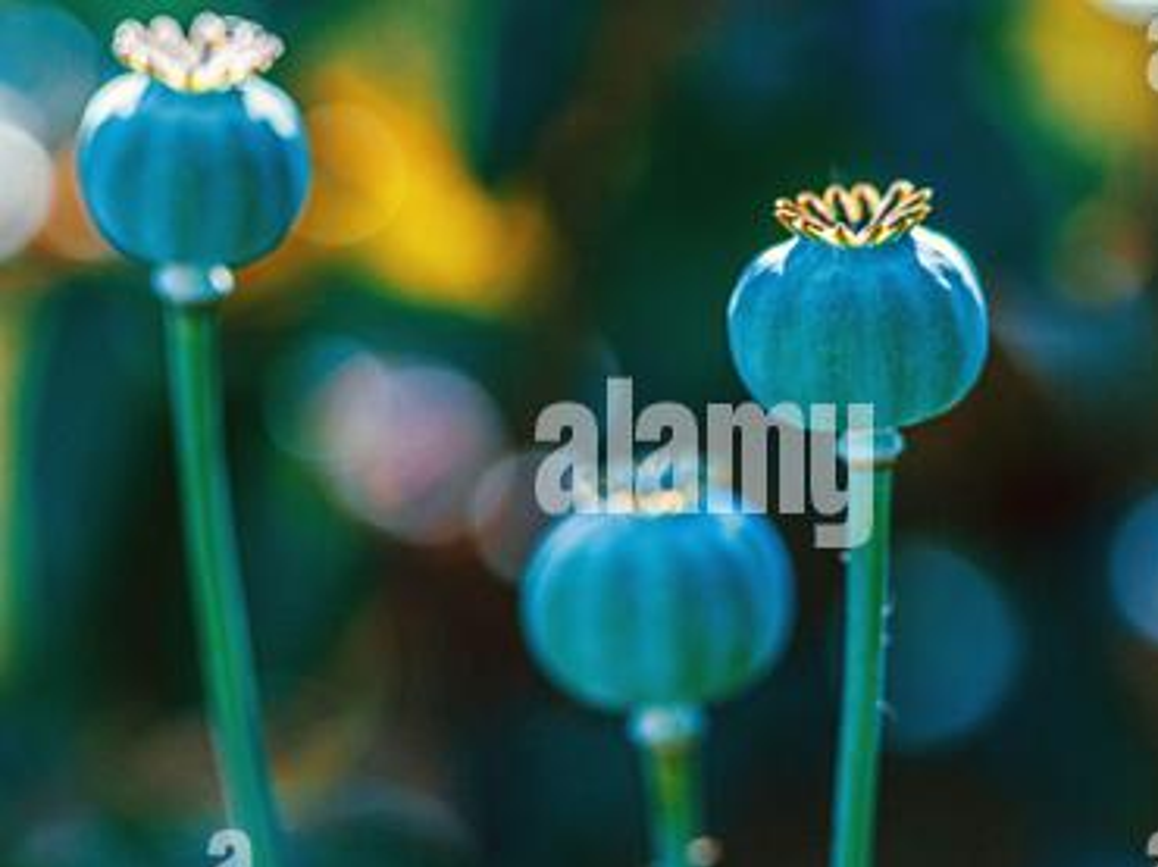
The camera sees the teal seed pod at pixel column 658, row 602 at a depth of 63.4 centimeters.
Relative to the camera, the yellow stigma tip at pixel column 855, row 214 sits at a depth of 61.5 centimeters.
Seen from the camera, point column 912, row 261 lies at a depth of 61.2 centimeters.
